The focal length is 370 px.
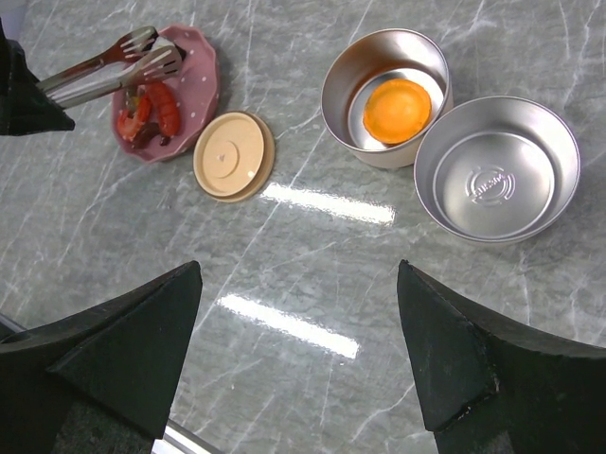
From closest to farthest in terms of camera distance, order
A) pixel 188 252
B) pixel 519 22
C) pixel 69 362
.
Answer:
pixel 69 362
pixel 519 22
pixel 188 252

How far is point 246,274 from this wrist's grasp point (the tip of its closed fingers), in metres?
0.300

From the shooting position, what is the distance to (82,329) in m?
0.080

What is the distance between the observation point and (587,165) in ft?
1.017

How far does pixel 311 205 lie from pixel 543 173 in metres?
0.222

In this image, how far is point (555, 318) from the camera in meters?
0.306

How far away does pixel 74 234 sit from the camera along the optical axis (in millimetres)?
585

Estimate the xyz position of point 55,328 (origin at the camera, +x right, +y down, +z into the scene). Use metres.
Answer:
(-0.057, 0.023, 0.082)

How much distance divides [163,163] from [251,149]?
15.5 cm

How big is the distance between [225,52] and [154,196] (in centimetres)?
21.9

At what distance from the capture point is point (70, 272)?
0.577 meters

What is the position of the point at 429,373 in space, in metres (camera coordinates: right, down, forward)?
(0.035, 0.043, 0.108)

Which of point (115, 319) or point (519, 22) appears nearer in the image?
point (115, 319)

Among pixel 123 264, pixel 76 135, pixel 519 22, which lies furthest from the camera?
pixel 76 135

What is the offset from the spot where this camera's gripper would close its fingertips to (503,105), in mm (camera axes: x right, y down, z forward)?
(159, -114, 145)

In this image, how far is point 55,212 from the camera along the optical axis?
2.010 feet

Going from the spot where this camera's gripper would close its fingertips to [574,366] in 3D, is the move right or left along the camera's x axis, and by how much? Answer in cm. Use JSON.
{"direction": "right", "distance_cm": 4.0}

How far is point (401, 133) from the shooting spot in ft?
1.141

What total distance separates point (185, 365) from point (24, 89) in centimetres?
36.1

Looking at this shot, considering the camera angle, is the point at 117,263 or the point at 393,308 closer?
the point at 393,308

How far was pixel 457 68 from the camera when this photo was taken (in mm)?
365

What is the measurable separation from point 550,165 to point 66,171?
2.230 ft

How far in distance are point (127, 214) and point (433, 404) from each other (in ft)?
1.742

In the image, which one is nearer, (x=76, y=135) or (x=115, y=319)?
(x=115, y=319)

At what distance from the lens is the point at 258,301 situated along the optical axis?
427 mm

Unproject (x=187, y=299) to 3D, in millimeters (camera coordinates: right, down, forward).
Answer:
(-44, 27, 133)

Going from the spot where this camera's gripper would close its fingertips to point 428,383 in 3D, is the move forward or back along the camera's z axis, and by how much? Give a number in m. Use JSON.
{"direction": "back", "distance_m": 0.041}
